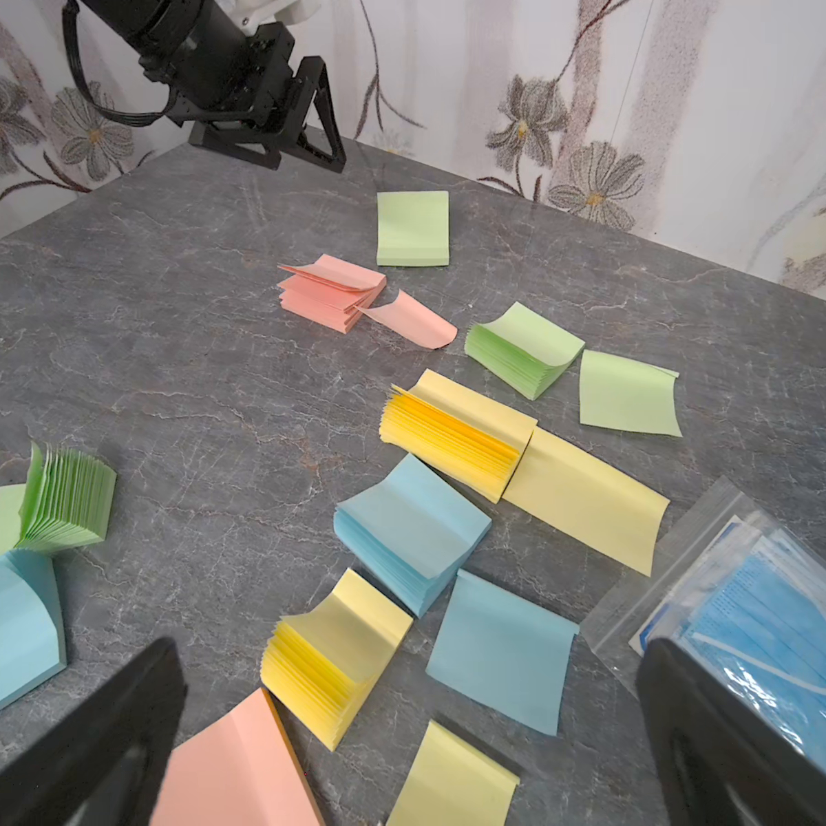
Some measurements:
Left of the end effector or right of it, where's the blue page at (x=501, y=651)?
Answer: Right.
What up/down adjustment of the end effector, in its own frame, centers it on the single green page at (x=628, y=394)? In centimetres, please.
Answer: 8.7 centimetres down.
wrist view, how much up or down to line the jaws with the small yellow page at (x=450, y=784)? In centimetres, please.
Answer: 19.4 centimetres down.
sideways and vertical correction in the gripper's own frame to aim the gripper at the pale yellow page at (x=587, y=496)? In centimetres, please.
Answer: 13.0 centimetres right and 12.5 centimetres down.
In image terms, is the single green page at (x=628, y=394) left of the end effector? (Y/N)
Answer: N.
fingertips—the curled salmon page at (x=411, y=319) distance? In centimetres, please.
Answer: Around 38.8 centimetres.
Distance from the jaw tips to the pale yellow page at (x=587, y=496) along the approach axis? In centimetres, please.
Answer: Around 21.8 centimetres.
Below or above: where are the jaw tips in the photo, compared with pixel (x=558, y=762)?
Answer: Above.
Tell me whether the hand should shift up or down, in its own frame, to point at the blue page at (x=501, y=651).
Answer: Down.
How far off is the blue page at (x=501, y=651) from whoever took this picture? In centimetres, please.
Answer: Around 28.5 centimetres.
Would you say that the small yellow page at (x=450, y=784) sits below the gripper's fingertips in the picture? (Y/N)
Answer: Y.
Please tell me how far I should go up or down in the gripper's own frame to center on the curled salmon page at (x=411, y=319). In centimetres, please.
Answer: 5.0 centimetres down.
